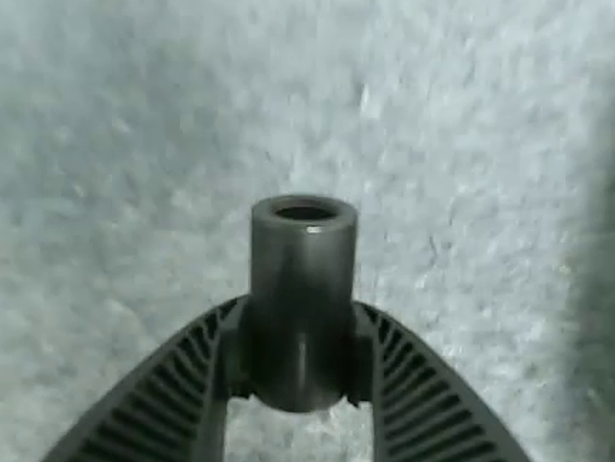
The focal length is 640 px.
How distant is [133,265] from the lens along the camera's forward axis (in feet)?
0.804

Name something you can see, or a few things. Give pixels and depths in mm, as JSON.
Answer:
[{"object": "black sleeve", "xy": [303, 268], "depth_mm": 102}]

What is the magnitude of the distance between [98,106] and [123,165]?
0.026 meters

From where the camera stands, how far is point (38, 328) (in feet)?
0.820

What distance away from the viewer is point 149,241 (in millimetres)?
244

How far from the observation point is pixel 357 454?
0.226 metres

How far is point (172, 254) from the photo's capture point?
0.243 m

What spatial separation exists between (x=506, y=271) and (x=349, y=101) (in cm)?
8.3

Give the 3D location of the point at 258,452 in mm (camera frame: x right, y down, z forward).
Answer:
(-17, 78, 232)

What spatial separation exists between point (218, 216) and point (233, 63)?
59mm

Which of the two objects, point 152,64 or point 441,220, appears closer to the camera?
point 441,220

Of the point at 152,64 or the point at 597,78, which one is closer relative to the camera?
the point at 597,78

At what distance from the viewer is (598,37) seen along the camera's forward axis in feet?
0.720

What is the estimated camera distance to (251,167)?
0.239 metres

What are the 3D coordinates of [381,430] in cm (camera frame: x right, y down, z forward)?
(1.1, 2.8, 9.2)

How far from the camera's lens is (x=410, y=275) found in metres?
0.227

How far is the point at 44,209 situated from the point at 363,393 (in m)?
0.183

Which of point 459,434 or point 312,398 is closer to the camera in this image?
point 459,434
